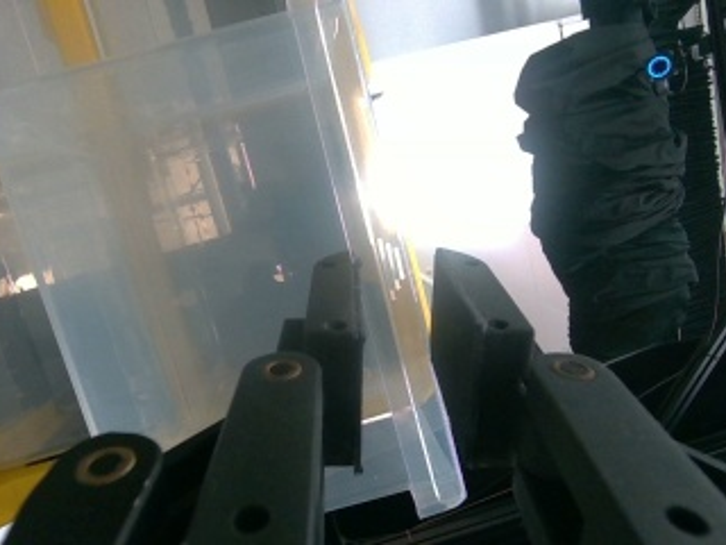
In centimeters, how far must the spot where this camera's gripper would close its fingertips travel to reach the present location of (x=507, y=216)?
180.5

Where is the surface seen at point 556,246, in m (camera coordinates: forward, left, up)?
(1.584, -0.617, 0.083)

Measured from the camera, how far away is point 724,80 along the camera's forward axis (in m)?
1.238

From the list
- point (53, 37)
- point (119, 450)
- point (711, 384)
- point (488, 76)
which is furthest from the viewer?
point (488, 76)

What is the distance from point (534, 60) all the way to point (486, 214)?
0.557 m

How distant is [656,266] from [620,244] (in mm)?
132

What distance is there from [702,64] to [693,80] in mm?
67

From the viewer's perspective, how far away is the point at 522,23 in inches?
69.78

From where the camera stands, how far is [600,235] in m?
1.489

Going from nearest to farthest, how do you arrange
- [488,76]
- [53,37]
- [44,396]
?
[53,37], [44,396], [488,76]

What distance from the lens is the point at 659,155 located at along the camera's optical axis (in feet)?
4.640

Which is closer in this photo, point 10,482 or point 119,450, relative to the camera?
point 119,450

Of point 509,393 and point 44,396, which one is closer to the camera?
point 509,393

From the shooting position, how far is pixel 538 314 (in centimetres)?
188.3

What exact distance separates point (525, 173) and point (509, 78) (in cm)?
34.2

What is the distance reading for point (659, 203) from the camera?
4.755ft

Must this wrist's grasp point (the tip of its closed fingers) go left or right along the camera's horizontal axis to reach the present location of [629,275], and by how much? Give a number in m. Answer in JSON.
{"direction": "right", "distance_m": 0.799}

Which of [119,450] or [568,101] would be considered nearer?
[119,450]

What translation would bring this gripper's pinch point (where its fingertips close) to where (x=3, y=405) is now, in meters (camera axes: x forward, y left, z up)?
(0.086, 0.154, -0.048)

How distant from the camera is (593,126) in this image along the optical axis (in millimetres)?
1412

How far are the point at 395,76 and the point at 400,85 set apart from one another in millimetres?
36

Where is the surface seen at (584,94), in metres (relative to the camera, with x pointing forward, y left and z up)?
(1.402, -0.625, 0.504)

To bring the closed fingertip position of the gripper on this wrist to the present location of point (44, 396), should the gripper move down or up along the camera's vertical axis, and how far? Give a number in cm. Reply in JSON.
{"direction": "down", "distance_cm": 4.5}

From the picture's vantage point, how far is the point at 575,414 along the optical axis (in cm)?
6.2

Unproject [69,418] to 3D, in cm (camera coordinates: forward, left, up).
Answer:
(20.3, 12.4, -6.2)

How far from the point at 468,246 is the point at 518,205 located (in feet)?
0.760

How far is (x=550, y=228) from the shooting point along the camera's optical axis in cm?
157.8
